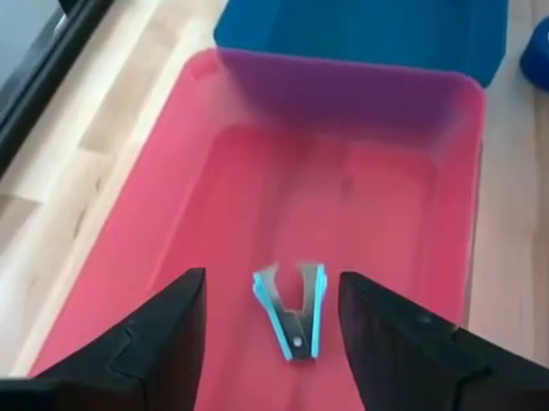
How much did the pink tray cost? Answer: Can't tell from the photo.
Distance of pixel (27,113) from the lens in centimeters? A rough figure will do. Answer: approximately 36 cm
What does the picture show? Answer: A small metal tool with light blue sides lies in a pink tray between two black gripper fingers, with a blue tray behind it on a wooden surface.
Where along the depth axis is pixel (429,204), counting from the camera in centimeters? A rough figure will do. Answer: approximately 30 cm
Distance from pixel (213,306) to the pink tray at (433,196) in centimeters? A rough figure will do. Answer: approximately 16 cm
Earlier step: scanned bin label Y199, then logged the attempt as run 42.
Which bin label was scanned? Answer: Y199
